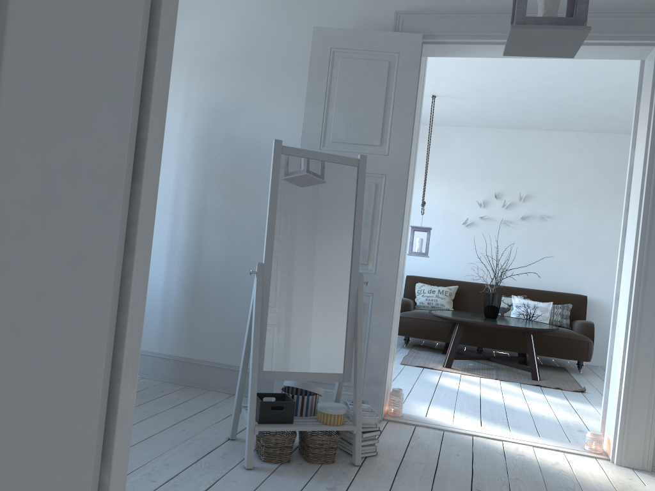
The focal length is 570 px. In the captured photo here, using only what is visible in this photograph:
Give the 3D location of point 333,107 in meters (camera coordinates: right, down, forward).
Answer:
(0.04, -0.90, 3.45)

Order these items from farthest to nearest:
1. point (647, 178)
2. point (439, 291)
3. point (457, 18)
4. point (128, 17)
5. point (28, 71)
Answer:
1. point (439, 291)
2. point (457, 18)
3. point (647, 178)
4. point (128, 17)
5. point (28, 71)

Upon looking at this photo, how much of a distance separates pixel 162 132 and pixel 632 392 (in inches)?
121

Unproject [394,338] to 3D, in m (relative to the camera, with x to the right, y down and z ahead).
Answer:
(0.43, 0.53, 3.61)

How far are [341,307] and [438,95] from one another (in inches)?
158

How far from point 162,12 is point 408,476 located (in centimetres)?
231

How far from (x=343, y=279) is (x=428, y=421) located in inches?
49.9

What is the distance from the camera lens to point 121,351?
2.64 ft

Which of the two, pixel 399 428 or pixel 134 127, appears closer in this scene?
pixel 134 127

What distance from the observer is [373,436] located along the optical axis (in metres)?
2.83

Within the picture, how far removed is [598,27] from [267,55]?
199 cm

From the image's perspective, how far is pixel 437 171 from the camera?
7.37 metres

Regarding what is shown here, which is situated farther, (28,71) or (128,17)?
(128,17)

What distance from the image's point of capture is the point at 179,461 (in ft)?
8.13

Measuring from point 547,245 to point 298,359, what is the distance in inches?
205

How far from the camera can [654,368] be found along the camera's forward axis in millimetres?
3056

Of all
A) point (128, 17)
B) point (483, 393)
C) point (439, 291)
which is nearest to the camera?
point (128, 17)

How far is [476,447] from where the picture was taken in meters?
3.14

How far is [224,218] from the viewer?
378 centimetres

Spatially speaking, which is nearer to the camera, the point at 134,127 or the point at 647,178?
the point at 134,127

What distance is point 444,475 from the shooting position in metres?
2.66

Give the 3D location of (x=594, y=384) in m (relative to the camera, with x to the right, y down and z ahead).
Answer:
(2.60, 1.25, 5.52)

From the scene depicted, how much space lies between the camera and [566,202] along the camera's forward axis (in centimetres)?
696
